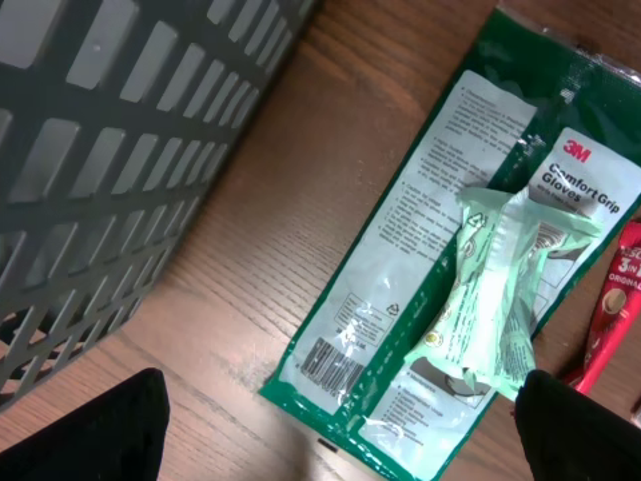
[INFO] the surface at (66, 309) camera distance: 0.186m
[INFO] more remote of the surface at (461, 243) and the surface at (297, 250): the surface at (297, 250)
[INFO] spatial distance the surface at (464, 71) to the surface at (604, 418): 0.243m
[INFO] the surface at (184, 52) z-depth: 0.149m
